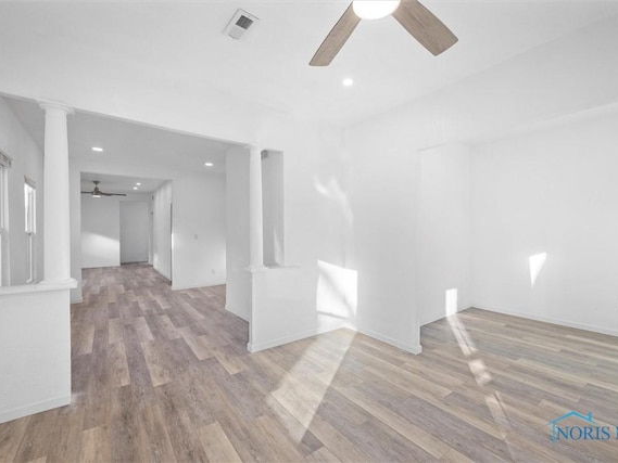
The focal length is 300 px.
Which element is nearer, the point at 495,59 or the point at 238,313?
the point at 495,59

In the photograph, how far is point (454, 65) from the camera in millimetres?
2580

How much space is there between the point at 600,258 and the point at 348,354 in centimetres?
349

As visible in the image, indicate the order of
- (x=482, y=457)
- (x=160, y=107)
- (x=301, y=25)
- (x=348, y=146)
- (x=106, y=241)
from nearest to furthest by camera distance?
(x=482, y=457)
(x=301, y=25)
(x=160, y=107)
(x=348, y=146)
(x=106, y=241)

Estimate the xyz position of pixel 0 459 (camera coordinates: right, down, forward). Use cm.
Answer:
(-183, 136, 183)

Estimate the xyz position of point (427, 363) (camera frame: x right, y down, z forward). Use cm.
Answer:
(120, 134, 296)

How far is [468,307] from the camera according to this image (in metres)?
4.91

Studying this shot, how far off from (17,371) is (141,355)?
117 centimetres

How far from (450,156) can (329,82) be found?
8.60 feet

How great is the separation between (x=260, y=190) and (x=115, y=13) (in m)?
1.92

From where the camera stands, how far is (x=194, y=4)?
6.43ft

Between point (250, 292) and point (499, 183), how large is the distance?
13.6 ft

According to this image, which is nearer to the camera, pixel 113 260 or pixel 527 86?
pixel 527 86

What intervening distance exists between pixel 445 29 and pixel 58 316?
324 centimetres

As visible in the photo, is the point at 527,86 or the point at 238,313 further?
the point at 238,313

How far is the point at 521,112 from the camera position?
93.3 inches

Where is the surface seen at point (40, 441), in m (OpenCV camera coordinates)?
(-1.73, 1.36, 1.98)

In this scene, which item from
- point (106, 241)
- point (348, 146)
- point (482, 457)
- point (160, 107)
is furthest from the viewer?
point (106, 241)

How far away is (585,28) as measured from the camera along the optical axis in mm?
2047

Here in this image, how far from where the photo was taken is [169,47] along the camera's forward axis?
2.41 m

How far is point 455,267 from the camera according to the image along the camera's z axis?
4679 millimetres

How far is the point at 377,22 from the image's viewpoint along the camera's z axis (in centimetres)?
207

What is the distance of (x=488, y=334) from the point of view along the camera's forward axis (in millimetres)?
3708
